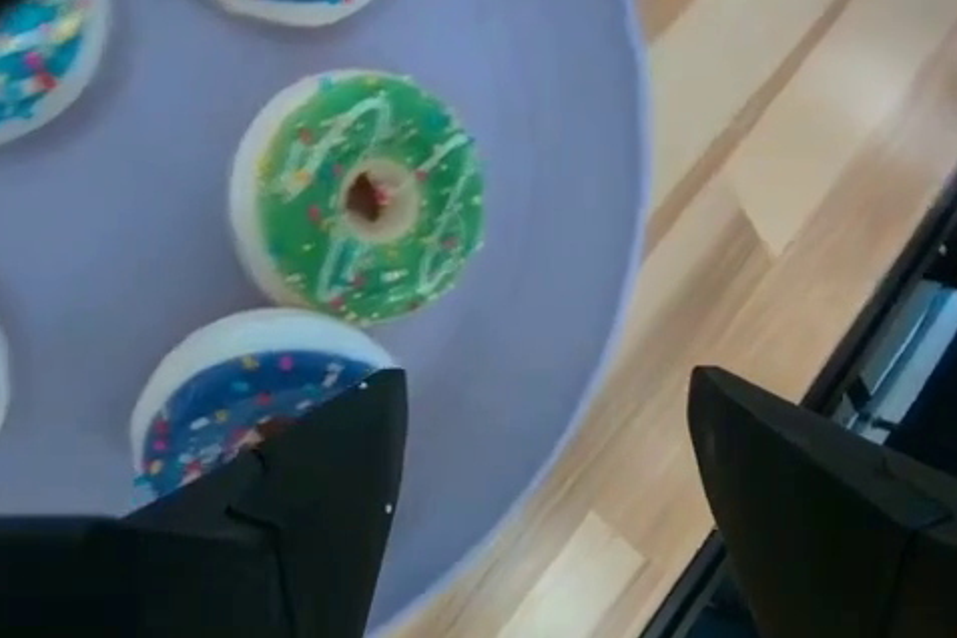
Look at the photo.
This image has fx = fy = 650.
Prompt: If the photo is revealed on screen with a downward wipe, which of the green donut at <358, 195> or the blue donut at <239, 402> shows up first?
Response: the green donut

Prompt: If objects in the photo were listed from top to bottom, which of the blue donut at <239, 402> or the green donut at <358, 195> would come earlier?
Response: the green donut

